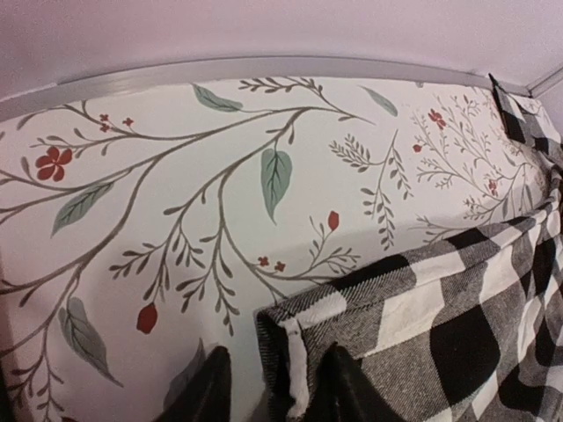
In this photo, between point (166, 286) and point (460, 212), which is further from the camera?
point (460, 212)

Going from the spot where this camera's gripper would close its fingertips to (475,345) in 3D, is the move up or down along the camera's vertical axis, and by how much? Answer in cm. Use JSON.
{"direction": "down", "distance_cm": 2.0}

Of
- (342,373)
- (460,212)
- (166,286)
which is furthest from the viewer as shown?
(460,212)

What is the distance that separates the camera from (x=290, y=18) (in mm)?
145

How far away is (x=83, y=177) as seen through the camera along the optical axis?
0.322ft

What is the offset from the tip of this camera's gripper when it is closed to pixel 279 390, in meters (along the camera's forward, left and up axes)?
(0.000, 0.000, -0.014)

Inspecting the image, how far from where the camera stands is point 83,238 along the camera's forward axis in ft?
0.301

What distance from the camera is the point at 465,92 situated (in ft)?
0.787

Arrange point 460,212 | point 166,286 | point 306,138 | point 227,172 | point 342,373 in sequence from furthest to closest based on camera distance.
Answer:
point 460,212, point 306,138, point 227,172, point 166,286, point 342,373

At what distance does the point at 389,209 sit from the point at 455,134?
114 millimetres

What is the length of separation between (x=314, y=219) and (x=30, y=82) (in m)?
0.153

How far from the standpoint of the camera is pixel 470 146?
0.207 m

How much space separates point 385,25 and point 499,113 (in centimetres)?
20.1

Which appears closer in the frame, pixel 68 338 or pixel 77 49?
pixel 68 338

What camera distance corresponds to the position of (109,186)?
0.101 meters

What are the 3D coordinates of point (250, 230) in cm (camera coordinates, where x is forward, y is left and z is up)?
(11.7, 1.1, -0.9)

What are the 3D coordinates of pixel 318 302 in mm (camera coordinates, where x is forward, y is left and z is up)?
(97, -13, -32)

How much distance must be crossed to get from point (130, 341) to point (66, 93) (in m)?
0.109

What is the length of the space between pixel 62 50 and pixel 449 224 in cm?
22.9

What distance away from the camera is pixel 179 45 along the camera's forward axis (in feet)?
0.440

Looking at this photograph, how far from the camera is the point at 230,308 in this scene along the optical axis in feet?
0.342

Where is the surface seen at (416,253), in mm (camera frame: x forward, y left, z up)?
(132, -66, -22)

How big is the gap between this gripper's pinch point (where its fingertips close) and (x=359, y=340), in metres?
0.030

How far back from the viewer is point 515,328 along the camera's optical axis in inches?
5.64

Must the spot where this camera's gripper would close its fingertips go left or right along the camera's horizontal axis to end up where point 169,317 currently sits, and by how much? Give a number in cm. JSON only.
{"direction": "left", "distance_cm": 3.8}

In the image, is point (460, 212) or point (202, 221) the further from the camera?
point (460, 212)

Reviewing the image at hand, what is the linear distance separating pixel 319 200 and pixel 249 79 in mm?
70
